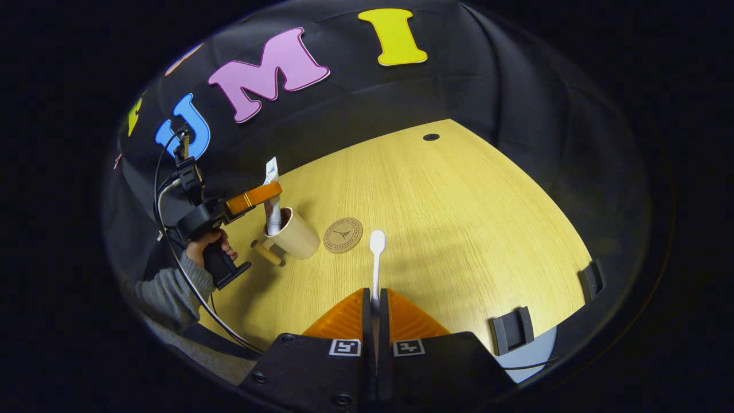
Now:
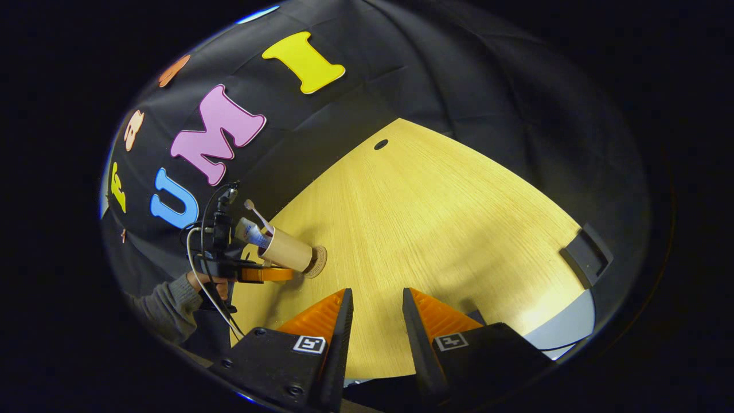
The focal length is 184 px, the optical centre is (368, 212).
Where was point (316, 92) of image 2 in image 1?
[391, 66]
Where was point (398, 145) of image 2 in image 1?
[450, 143]
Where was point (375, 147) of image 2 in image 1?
[424, 137]
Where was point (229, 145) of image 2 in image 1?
[277, 86]
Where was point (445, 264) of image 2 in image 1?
[494, 258]
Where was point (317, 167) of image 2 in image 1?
[355, 136]
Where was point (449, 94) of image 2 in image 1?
[506, 116]
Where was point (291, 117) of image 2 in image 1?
[354, 80]
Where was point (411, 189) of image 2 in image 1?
[466, 186]
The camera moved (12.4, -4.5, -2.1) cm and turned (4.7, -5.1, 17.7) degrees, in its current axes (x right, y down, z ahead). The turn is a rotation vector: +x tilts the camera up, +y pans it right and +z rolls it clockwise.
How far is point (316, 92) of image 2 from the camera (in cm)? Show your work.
Same point in image 1: (391, 66)
Lens distortion: too large to triangulate
Estimated depth ≈ 47.1 cm
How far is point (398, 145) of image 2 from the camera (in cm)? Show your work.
Same point in image 1: (450, 143)
Lens distortion: too large to triangulate
Estimated depth ≈ 49.0 cm
